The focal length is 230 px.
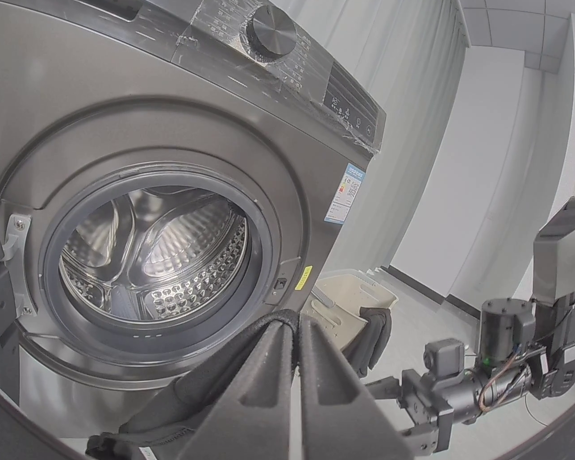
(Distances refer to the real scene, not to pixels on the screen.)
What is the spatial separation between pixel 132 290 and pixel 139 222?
0.670 feet

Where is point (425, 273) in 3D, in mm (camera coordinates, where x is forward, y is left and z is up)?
(2153, -1390, -481)

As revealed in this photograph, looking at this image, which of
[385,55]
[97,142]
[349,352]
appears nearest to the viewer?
[97,142]

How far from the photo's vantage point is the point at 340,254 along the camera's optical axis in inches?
65.41

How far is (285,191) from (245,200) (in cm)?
6.6

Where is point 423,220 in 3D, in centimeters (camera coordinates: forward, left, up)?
(219.0, -140.5, 6.1)

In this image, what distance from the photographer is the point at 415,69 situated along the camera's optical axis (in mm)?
1258

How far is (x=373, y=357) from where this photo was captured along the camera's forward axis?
29.30 inches

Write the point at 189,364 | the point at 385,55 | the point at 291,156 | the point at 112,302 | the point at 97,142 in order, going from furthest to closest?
the point at 385,55, the point at 112,302, the point at 189,364, the point at 291,156, the point at 97,142

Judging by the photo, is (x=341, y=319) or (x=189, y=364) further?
(x=341, y=319)

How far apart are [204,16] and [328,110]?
0.196 meters

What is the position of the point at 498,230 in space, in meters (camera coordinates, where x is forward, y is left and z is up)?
(1.791, -2.063, -0.084)

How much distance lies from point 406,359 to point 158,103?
143.4 centimetres

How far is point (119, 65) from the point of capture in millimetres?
142

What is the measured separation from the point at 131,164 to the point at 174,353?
1.014 feet

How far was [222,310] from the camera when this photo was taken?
0.421 meters

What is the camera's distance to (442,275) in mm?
2051

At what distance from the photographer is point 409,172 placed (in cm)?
180.5

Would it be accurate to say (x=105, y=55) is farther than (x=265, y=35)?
No

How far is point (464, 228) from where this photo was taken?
1938 millimetres

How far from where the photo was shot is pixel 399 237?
2.290m

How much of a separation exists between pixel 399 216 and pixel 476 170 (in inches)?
37.20

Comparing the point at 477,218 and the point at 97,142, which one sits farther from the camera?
the point at 477,218
